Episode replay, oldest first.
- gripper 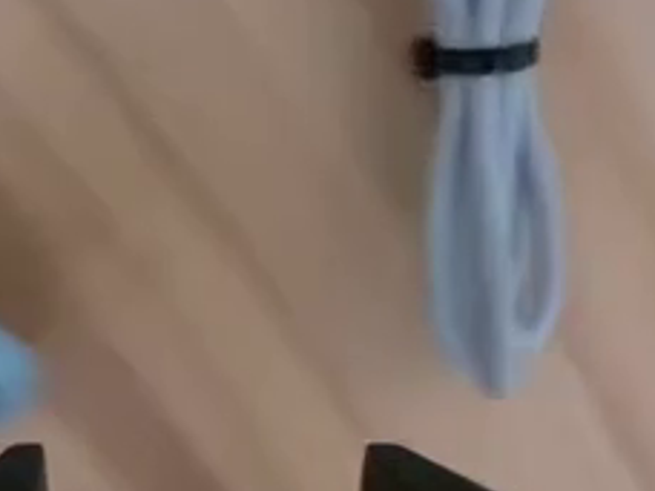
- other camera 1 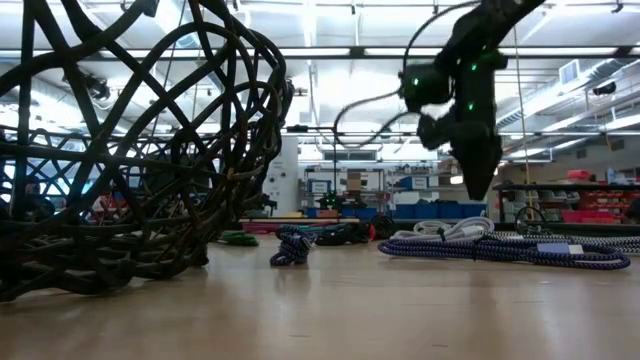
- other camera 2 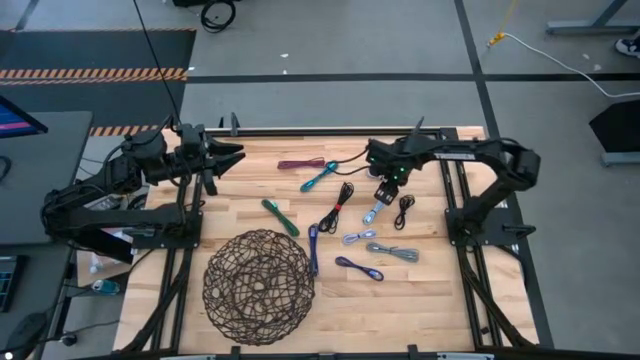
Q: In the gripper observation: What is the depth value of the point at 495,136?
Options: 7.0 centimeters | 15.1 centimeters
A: 15.1 centimeters
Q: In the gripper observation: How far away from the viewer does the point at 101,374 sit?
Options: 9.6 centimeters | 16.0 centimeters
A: 16.0 centimeters
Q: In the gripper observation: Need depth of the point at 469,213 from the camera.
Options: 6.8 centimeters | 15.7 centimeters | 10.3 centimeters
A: 15.7 centimeters
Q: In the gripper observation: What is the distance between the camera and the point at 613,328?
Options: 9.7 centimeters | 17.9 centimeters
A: 17.9 centimeters
